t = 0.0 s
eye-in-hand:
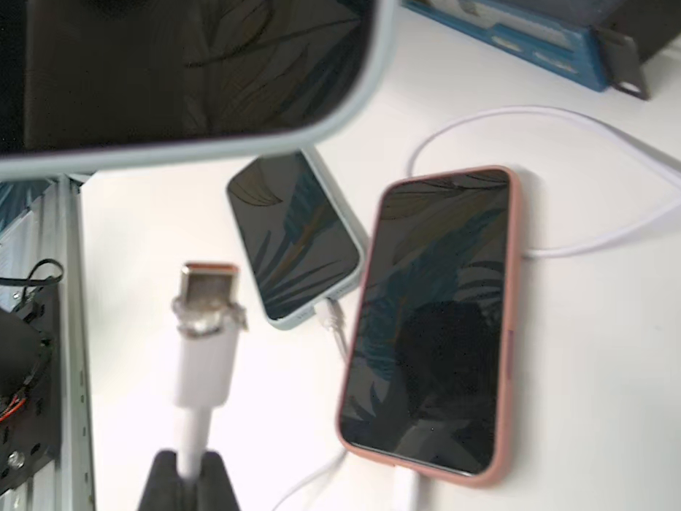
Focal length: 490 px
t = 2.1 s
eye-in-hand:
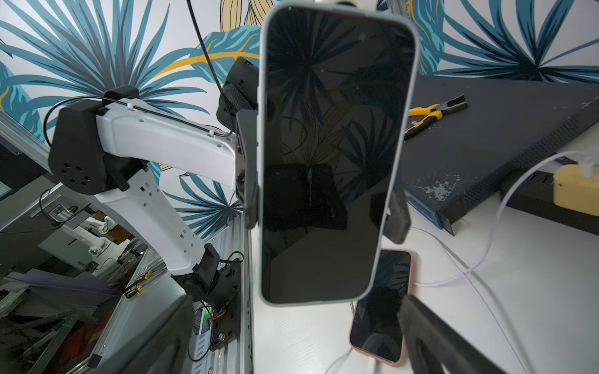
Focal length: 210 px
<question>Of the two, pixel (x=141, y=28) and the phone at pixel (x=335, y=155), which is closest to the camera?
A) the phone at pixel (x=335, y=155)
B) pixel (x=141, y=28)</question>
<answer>A) the phone at pixel (x=335, y=155)</answer>
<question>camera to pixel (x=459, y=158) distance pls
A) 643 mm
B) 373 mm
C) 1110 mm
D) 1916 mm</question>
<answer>B) 373 mm</answer>
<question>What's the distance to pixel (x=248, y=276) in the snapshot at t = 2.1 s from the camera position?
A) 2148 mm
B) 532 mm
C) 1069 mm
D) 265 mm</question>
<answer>B) 532 mm</answer>
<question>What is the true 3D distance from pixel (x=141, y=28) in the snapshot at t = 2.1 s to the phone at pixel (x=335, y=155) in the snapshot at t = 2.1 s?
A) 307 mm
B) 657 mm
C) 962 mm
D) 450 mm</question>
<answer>B) 657 mm</answer>
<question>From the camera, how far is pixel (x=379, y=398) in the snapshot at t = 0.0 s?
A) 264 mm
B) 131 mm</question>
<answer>A) 264 mm</answer>
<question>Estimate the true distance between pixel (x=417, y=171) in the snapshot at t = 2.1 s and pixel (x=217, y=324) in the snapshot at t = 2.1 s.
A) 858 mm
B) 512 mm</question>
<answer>B) 512 mm</answer>
